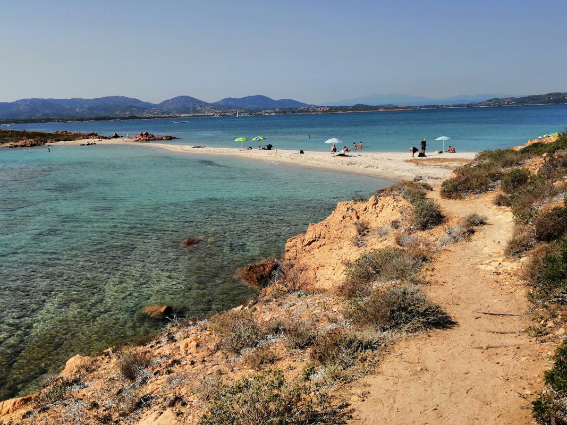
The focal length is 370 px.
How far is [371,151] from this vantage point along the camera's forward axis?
44.7m

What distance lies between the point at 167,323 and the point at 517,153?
17830 millimetres

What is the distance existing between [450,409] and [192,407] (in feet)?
11.3

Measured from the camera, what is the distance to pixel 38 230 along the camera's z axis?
1720 cm

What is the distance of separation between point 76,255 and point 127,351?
795cm

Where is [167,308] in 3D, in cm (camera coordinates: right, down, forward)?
(-327, 269, 1015)

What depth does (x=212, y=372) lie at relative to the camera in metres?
6.15

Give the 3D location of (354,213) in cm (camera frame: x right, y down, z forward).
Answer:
(274, 5, 1439)

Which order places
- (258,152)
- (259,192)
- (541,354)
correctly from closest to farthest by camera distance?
(541,354), (259,192), (258,152)

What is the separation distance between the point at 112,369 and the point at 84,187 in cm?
2465

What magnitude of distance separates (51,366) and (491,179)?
16806mm

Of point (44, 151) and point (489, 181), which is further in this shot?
point (44, 151)

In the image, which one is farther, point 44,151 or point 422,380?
point 44,151

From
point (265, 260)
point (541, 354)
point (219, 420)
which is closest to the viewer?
point (219, 420)

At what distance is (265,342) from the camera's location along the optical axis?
685 cm

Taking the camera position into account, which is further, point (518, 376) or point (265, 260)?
point (265, 260)

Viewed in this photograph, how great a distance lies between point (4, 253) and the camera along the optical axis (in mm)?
14249

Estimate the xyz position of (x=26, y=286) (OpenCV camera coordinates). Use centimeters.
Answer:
(-832, 240, 1151)

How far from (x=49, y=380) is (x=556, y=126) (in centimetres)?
7970

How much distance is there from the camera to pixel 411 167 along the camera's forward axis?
104 feet

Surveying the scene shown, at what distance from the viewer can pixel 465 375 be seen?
17.6 feet

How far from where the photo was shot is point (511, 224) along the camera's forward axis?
1118 centimetres

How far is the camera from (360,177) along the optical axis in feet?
98.6
